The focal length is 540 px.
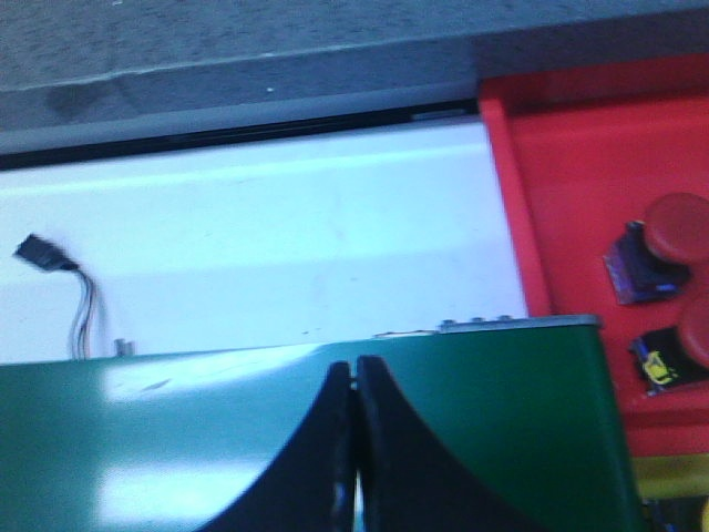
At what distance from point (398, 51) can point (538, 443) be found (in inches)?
8.70

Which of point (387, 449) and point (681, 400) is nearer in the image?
point (387, 449)

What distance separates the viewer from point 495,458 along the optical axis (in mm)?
244

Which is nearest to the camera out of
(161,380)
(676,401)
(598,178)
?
(161,380)

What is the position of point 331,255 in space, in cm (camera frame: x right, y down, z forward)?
(-1.3, 0.2, 36.9)

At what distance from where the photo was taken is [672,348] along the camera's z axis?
0.274 meters

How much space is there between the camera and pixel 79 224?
39.9 centimetres

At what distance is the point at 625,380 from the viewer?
31.5 cm

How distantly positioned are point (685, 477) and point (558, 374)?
9.0 centimetres

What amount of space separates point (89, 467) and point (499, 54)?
1.017 ft

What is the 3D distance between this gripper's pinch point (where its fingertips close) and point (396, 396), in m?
0.024

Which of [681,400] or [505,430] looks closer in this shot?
[505,430]

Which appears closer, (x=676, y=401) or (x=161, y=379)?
(x=161, y=379)

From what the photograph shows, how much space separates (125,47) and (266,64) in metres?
0.088

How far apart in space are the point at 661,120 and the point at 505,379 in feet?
0.784

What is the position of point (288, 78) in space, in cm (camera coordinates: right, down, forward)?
(-3.8, -10.6, 33.2)

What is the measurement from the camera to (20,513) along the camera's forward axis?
10.05 inches

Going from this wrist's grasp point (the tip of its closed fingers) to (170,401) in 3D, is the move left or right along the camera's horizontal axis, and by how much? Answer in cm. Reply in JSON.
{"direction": "left", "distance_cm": 9.1}

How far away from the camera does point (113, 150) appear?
0.417 meters

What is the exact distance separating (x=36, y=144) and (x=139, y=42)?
141 mm

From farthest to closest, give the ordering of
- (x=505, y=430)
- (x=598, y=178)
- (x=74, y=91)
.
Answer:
(x=598, y=178), (x=74, y=91), (x=505, y=430)

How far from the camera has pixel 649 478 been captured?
0.274 meters

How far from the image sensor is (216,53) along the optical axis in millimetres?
321

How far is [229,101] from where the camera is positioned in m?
0.347

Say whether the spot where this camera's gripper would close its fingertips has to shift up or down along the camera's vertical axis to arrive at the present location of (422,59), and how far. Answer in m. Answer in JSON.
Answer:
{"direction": "up", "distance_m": 0.146}

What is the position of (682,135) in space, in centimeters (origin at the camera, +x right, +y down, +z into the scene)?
(22.5, -7.9, 37.3)

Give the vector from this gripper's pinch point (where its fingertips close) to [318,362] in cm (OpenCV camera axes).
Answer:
(-1.9, 2.2, 15.1)
